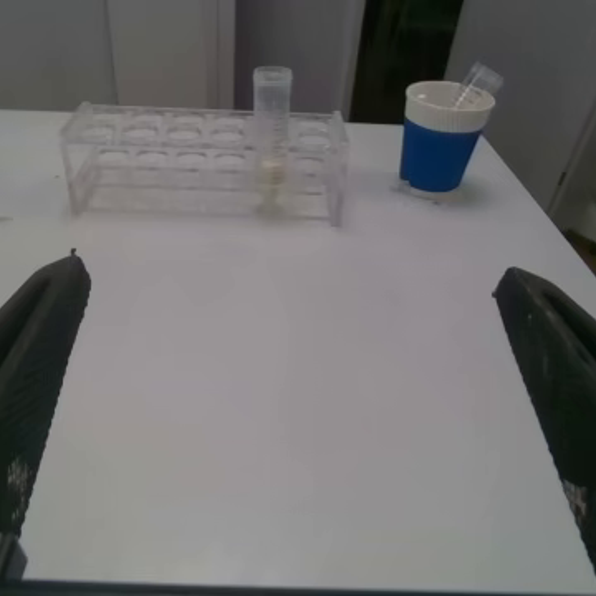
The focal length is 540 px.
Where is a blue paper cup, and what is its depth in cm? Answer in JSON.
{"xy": [441, 129], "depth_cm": 47.1}
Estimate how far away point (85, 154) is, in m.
0.467
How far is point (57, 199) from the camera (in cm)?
49.8
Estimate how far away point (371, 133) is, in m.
0.637
